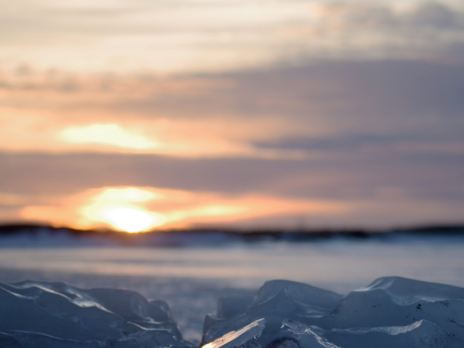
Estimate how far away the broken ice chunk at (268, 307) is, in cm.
174.0
